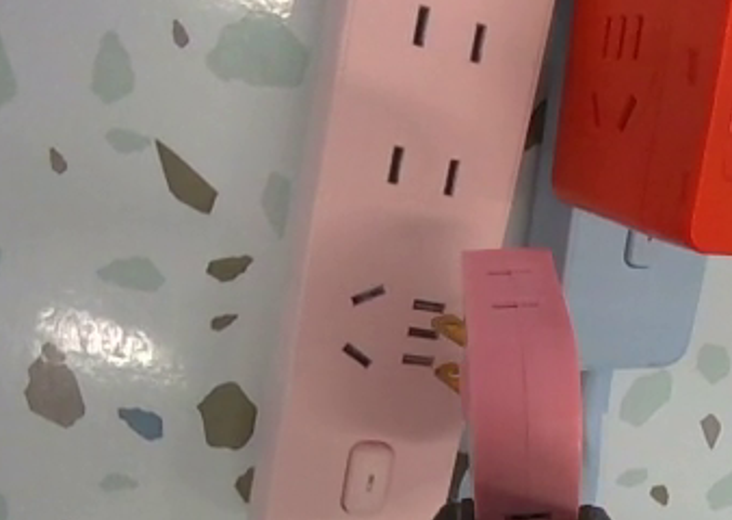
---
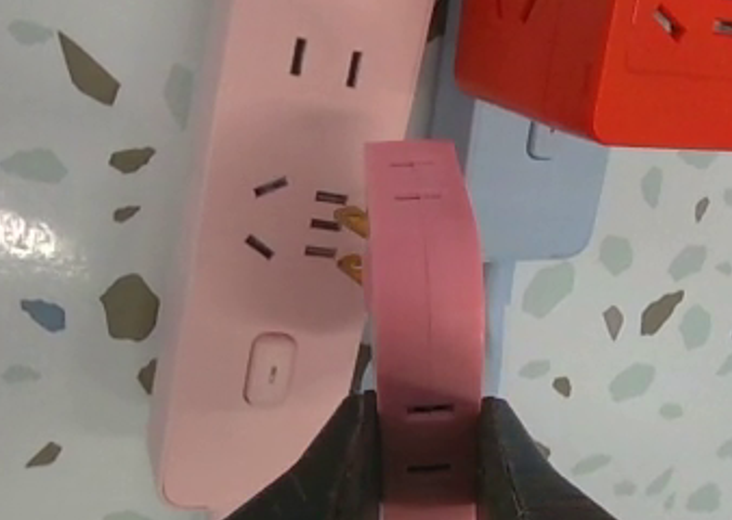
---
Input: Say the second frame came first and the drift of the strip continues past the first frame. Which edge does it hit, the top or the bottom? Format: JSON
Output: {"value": "the bottom"}
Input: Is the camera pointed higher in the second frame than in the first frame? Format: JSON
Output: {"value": "no"}
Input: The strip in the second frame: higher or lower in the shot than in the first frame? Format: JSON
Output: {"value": "higher"}
